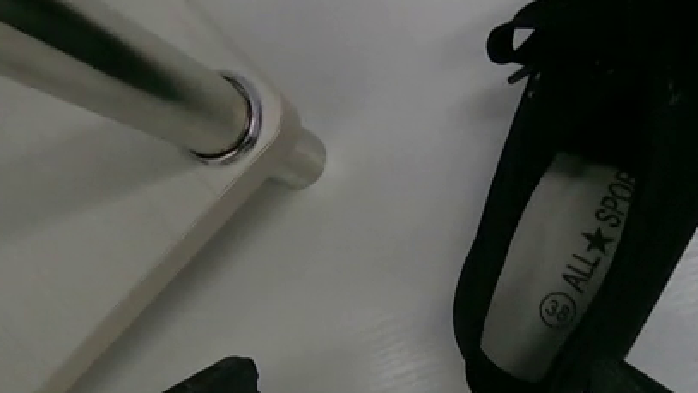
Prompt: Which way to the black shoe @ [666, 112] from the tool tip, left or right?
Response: right

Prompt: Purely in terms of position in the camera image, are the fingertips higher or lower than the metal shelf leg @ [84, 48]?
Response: lower

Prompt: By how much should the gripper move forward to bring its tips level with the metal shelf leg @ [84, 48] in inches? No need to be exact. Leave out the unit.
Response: 2

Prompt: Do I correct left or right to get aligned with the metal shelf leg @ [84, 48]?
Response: left

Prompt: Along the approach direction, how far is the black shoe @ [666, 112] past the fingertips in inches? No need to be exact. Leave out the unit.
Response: 3

